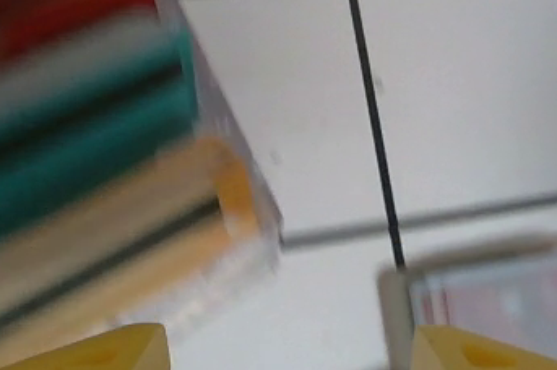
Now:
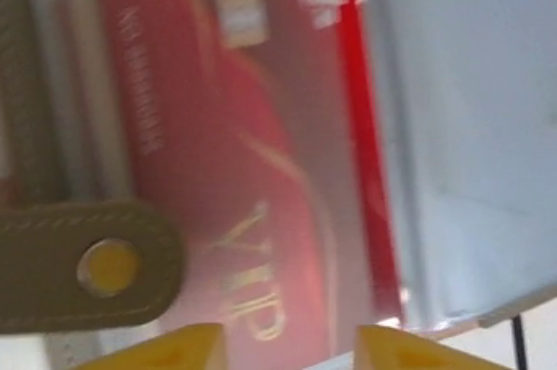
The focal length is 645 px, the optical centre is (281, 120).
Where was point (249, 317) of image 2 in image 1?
out of view
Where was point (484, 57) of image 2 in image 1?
out of view
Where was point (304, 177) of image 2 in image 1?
out of view
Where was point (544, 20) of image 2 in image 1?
out of view
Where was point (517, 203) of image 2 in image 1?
out of view
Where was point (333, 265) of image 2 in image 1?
out of view
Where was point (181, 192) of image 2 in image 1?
out of view
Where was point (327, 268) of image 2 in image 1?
out of view
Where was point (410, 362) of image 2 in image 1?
on the gripper
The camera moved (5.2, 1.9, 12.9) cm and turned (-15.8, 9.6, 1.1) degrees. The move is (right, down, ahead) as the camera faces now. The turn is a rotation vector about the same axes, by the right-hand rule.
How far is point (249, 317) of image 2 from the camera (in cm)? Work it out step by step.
In image 1: out of view, so can't triangulate
Depth by eye ~ 13.5 cm
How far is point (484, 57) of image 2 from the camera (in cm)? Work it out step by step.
In image 1: out of view, so can't triangulate
Depth by eye ~ 15.7 cm
